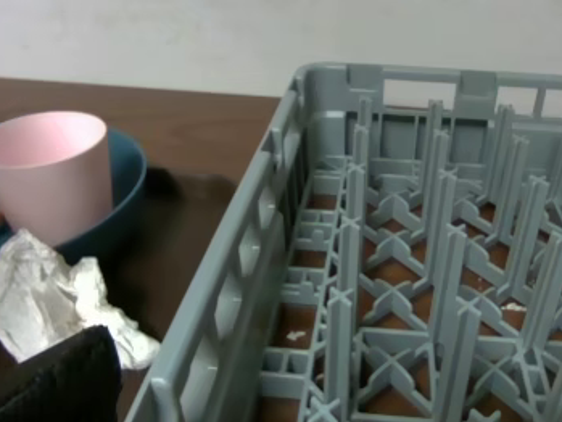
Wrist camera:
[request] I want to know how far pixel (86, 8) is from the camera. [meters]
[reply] 0.624 meters
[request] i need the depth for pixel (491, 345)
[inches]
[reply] 11.0 inches
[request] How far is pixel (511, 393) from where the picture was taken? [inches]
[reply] 10.1 inches
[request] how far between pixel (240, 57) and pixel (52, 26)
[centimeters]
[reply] 22.8 centimeters
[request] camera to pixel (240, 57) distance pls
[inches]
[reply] 24.1 inches
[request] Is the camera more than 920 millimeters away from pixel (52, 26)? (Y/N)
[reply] N
